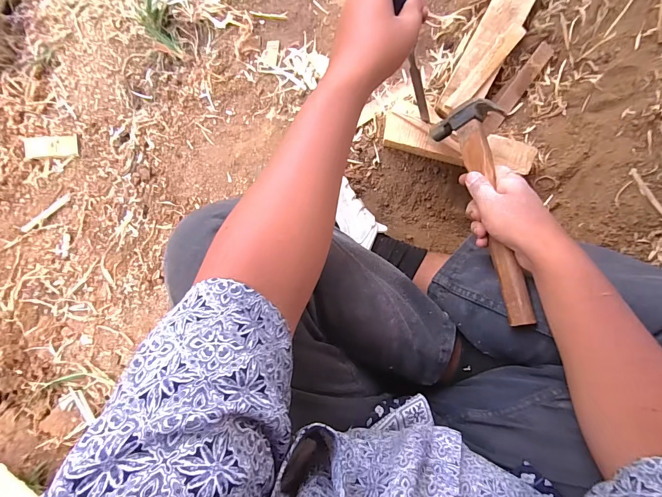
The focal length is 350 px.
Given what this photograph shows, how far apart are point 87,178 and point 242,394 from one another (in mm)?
612

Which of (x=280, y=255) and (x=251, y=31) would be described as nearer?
(x=280, y=255)

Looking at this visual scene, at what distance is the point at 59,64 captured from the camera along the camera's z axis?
0.67 metres

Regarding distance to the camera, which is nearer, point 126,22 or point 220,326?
point 220,326

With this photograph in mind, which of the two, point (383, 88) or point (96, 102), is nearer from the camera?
point (383, 88)

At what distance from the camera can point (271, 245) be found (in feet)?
0.84

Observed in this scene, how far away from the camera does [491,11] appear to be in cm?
49.7

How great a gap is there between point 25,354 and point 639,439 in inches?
30.46

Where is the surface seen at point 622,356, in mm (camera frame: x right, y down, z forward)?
(243, 91, 297)

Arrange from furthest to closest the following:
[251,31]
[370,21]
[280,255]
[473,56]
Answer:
[251,31]
[473,56]
[370,21]
[280,255]

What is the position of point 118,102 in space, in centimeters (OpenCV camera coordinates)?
(-39.0, -26.8, 63.2)

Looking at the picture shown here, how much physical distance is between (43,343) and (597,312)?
2.375 ft

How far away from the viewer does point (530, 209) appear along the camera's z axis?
1.172 ft

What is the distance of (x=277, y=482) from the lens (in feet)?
0.65

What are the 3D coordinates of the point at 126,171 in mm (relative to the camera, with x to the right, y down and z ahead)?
(-358, -134, 599)

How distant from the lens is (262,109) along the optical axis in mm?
598

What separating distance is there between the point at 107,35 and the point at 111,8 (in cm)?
5.3

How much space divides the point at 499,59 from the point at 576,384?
0.43 meters

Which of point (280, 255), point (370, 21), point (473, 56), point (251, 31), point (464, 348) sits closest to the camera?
point (280, 255)

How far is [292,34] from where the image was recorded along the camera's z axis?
61.6 centimetres

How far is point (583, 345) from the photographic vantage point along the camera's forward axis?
319 mm

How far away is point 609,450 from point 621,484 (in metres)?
0.03

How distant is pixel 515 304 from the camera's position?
0.38 metres
